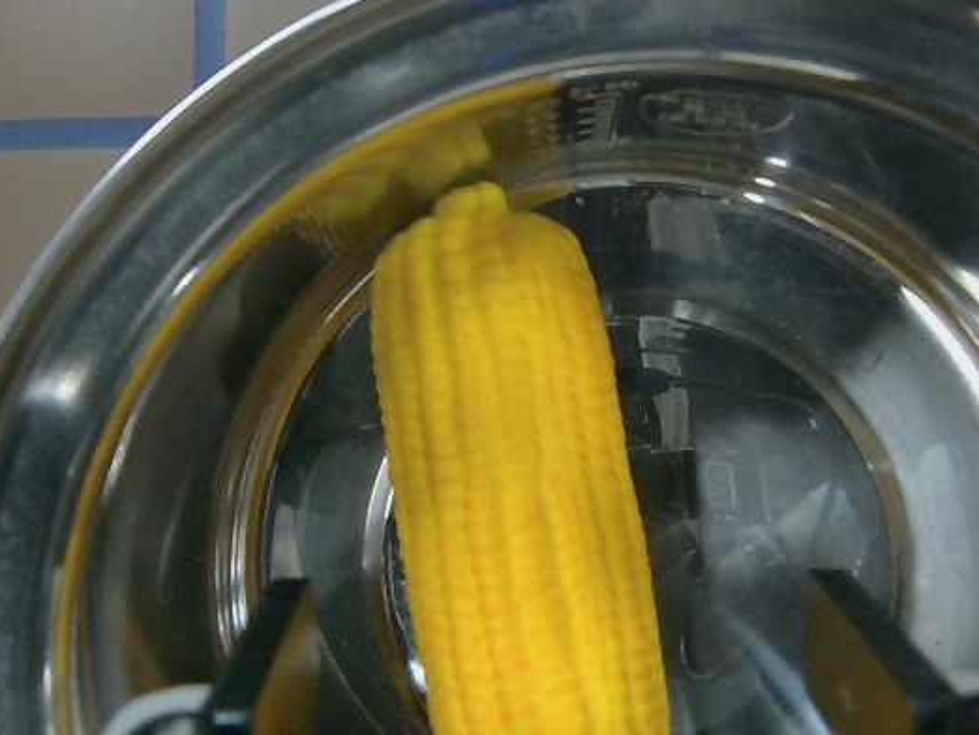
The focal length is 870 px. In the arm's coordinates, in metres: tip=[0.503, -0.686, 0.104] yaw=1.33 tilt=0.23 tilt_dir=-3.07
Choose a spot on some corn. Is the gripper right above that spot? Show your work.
Corn: at (526, 555)
Where the gripper would land: (554, 595)
Offset right in the picture: about -0.006 m
Offset up in the picture: about 0.007 m
Picture right, in the arm's axes = (cos(yaw), sin(yaw)) = (cos(1.33), sin(1.33)) = (0.238, 0.971)
Picture up, in the arm's axes = (-sin(yaw), cos(yaw)) = (-0.971, 0.238)
Move = offset right * picture right + offset up * picture up = -0.006 * (0.238, 0.971) + 0.007 * (-0.971, 0.238) = (-0.008, -0.004) m
New position = tip + move = (0.503, -0.686) + (-0.008, -0.004) = (0.495, -0.690) m
Distance to move = sqrt((-0.008)^2 + (-0.004)^2) = 0.009 m
Lined up (within 0.02 m)? 0.009 < 0.02, so yes
